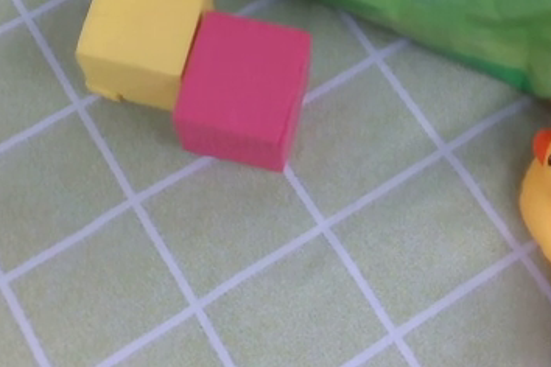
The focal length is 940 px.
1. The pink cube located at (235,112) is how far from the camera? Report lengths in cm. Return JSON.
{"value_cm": 29.3}
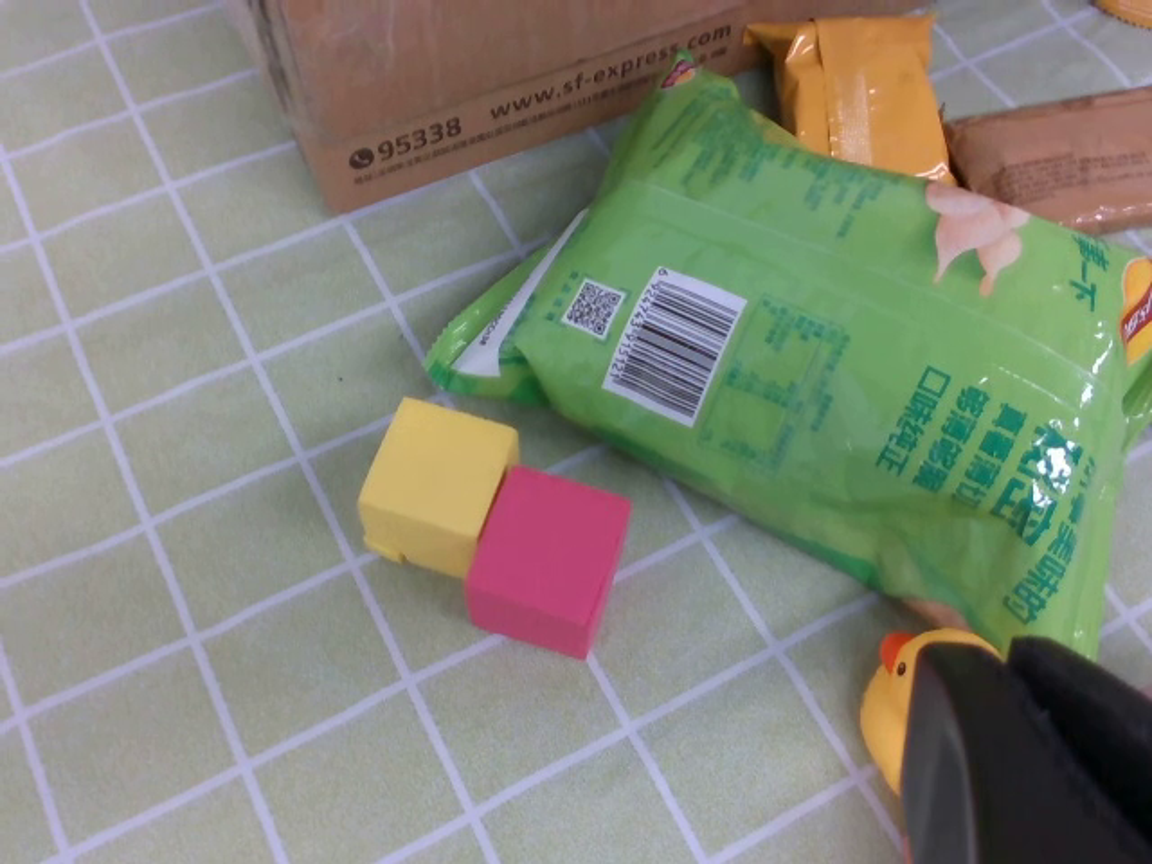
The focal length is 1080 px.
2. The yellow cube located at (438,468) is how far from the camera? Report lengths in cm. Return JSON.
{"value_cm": 30.7}
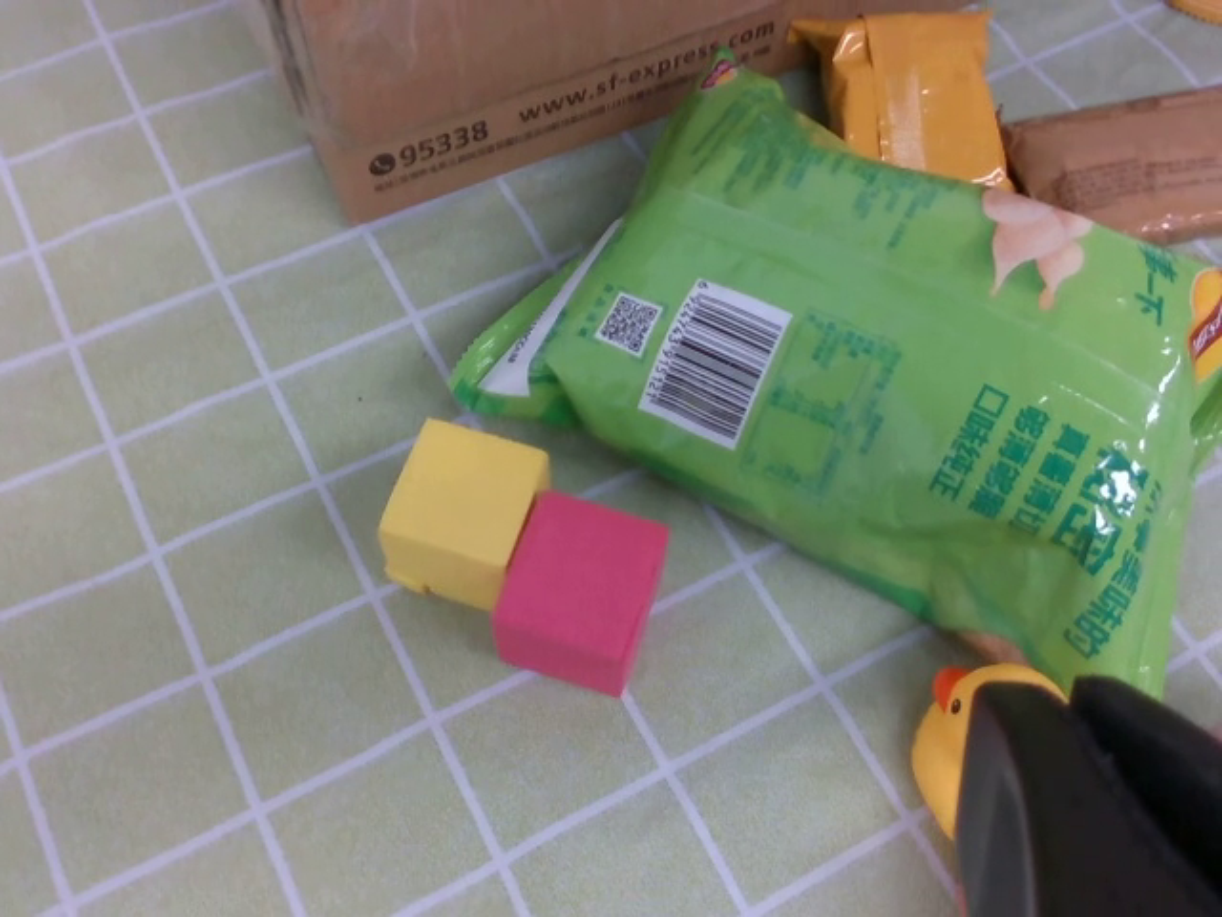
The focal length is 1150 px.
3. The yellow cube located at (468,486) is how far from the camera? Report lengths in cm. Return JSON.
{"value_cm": 30.8}
